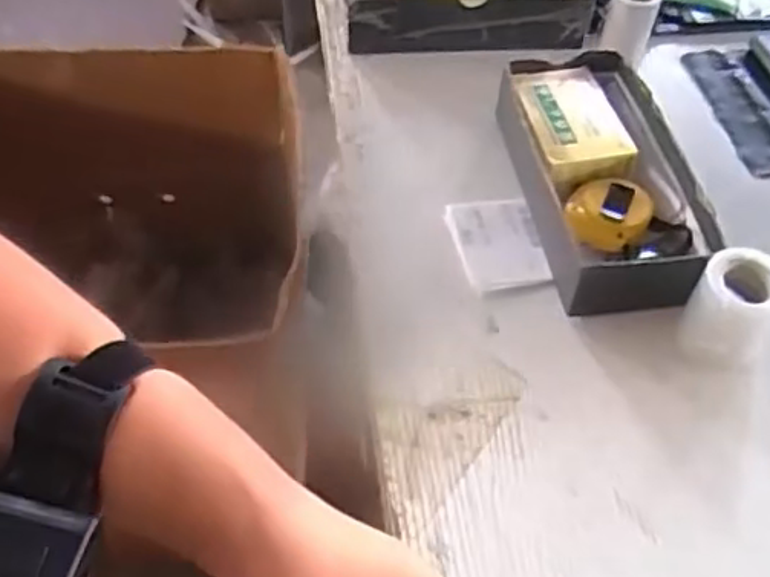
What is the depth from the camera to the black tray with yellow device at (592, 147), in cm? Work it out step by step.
Edges: (568, 61), (656, 309)
Real span parallel to the image plane ≈ 19.5 cm
Span in pixels = √((656 − 568)² + (309 − 61)²) = 263 px
Focal length ≈ 860 px
Distance = focal length × real span ÷ span in pixels = 860 × 19.5 ÷ 263 = 63.8 cm
